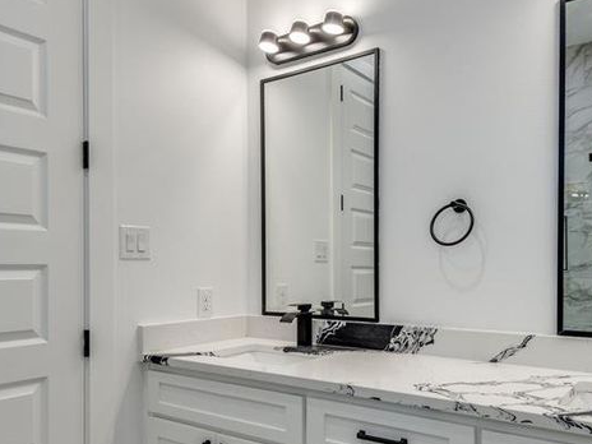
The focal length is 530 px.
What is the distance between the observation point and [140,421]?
1982 millimetres

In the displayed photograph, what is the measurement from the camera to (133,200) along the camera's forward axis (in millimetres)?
2035

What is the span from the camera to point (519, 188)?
1732 millimetres

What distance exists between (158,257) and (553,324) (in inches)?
57.0

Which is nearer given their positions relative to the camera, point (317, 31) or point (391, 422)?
point (391, 422)

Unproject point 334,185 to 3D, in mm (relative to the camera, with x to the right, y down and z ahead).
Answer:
(169, -144, 2223)

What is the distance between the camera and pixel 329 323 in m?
2.15

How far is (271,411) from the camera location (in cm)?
159

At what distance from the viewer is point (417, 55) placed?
6.66ft

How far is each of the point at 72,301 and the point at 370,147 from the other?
1.22 m

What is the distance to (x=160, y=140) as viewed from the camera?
216cm

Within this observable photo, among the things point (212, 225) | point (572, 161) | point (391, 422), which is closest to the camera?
point (391, 422)

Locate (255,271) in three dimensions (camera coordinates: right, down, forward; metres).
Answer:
(-0.17, 0.23, 2.44)

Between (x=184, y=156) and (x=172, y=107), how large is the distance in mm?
190

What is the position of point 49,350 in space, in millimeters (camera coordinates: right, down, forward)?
(-786, 419, 1763)

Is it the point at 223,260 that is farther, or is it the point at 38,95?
the point at 223,260

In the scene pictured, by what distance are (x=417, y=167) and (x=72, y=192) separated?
1.20m

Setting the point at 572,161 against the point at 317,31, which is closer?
the point at 572,161

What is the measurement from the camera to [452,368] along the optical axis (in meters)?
1.62

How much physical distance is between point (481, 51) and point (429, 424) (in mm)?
1289

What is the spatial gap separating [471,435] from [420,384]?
218 millimetres

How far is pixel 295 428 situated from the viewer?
1522mm

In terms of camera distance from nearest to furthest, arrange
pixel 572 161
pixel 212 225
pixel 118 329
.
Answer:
pixel 572 161, pixel 118 329, pixel 212 225
